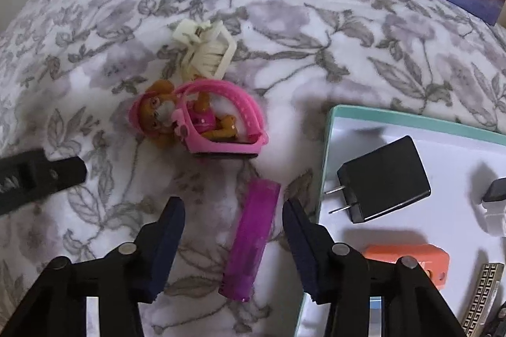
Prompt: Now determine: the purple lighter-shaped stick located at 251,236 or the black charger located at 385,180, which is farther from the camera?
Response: the purple lighter-shaped stick

